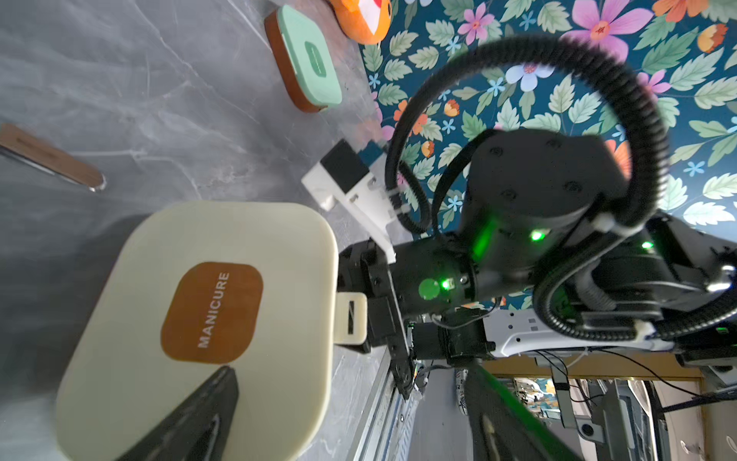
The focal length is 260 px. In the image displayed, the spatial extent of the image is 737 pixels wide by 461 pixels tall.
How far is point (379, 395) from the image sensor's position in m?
0.362

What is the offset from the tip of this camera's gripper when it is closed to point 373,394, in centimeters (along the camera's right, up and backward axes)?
(2.4, -15.7, -25.5)

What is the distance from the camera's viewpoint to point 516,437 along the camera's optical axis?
0.066 meters

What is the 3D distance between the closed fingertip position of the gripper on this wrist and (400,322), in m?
0.081

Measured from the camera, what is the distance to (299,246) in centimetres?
12.3

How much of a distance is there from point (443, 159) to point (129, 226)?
0.685 m

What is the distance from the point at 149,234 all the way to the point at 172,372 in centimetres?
6.3

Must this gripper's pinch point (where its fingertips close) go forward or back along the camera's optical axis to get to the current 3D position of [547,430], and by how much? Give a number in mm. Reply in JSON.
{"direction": "back", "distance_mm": 31}

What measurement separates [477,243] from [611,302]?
87 mm

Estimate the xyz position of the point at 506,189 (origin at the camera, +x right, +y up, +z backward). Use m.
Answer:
(0.070, 0.019, -0.120)

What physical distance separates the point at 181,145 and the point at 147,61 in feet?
0.184

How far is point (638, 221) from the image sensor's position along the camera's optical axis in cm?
10.7

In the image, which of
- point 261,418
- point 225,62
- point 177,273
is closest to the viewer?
point 261,418

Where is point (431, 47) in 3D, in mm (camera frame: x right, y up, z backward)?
(185, 425, -629)

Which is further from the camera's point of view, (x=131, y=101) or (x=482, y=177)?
(x=131, y=101)

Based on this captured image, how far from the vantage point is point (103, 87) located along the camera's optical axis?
153mm

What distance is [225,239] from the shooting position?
124 millimetres

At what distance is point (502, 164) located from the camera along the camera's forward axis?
0.412 ft

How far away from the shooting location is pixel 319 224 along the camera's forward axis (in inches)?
5.06

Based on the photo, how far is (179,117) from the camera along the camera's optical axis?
19.1 cm

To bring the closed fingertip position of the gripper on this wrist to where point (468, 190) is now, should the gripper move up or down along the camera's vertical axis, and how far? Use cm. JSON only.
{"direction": "up", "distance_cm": 7.0}

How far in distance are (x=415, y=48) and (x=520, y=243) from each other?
26.55 inches

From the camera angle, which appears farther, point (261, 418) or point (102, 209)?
point (102, 209)

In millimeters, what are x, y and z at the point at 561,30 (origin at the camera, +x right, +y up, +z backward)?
(437, 401, -545)

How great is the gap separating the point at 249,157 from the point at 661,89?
0.794m

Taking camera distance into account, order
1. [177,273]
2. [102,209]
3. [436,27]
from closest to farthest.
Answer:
[177,273] → [102,209] → [436,27]

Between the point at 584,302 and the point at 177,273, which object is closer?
the point at 177,273
